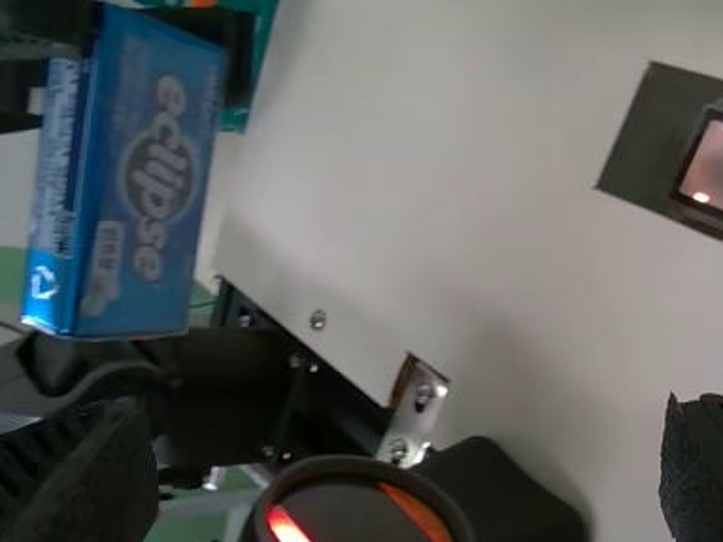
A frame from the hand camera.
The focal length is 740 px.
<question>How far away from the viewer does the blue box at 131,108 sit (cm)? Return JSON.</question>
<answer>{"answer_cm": 16.9}</answer>
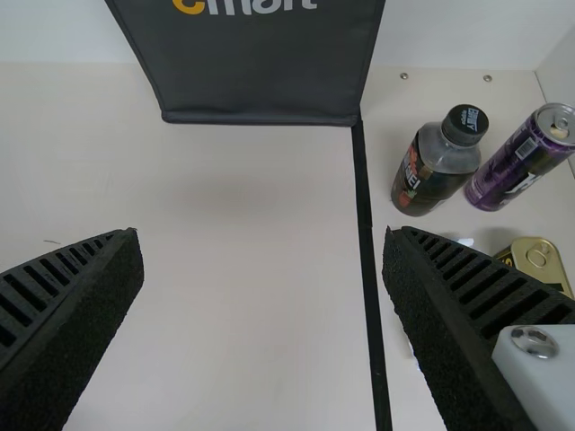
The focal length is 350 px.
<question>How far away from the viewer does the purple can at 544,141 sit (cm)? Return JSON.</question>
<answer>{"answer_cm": 36.4}</answer>
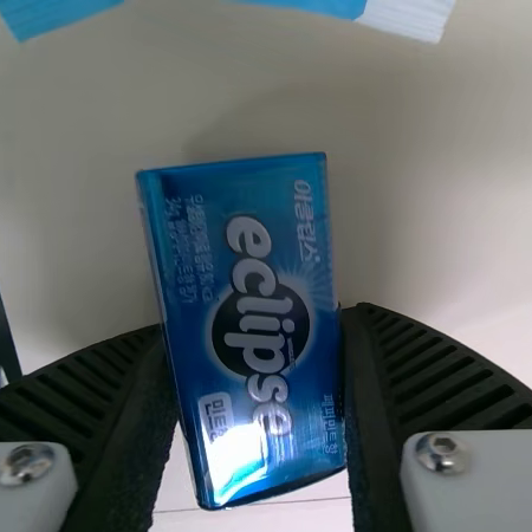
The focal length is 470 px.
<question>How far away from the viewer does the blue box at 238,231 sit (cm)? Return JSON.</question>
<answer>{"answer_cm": 9.0}</answer>
